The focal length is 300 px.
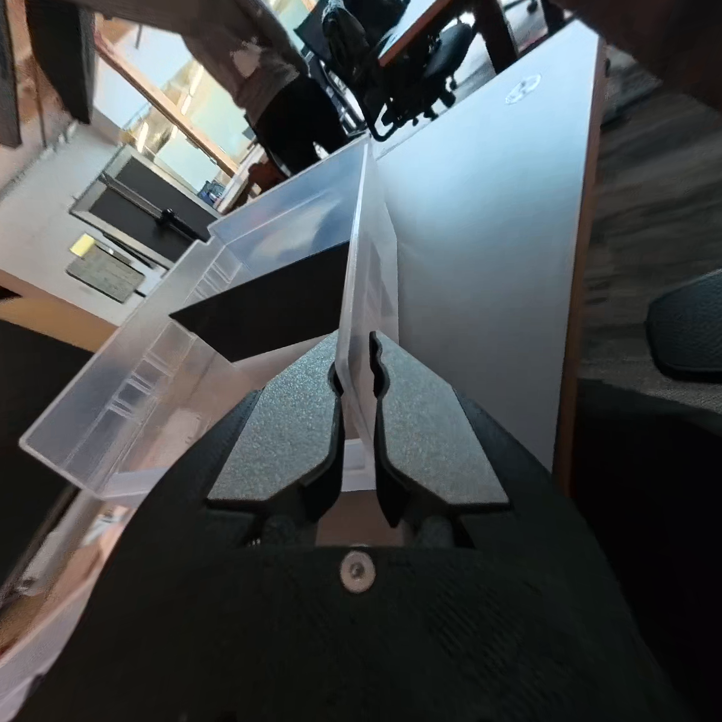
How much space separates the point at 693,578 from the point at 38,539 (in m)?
0.532

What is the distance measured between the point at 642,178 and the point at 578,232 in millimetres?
1287

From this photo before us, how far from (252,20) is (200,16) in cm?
154.6

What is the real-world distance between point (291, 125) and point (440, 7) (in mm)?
956

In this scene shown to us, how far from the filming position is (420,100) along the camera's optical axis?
1617mm

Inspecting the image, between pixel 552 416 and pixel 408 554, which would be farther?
pixel 552 416

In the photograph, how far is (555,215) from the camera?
0.213 metres

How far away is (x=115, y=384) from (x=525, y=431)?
0.913ft

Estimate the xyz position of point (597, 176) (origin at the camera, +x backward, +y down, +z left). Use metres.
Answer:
(-1.160, -0.706, -0.906)

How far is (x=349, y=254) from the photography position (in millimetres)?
153

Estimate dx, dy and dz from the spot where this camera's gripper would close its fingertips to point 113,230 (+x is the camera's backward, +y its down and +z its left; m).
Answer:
(-0.599, -0.308, 0.614)

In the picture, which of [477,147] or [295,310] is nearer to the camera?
[295,310]

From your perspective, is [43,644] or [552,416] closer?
[552,416]

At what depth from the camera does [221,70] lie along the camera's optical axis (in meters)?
1.049

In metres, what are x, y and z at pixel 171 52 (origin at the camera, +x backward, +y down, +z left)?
(-4.932, -5.024, 3.089)

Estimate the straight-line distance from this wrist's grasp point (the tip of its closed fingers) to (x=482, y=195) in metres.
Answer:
0.218

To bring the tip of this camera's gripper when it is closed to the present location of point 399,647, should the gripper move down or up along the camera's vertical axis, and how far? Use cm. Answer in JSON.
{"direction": "down", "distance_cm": 5.5}

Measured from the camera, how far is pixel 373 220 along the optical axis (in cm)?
22.2

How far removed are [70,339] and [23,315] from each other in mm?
63

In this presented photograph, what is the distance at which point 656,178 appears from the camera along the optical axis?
1000 mm

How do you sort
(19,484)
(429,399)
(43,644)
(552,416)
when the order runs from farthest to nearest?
1. (19,484)
2. (43,644)
3. (552,416)
4. (429,399)

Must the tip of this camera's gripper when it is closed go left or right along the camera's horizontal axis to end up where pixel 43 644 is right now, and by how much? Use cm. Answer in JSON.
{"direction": "left", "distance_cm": 22.2}

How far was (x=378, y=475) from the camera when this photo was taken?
0.077m

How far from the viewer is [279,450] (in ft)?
0.247

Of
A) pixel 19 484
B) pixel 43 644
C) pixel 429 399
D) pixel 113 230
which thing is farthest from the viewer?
pixel 113 230

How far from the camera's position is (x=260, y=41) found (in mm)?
1112

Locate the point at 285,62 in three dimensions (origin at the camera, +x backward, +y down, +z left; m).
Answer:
(-1.177, -1.161, 0.294)
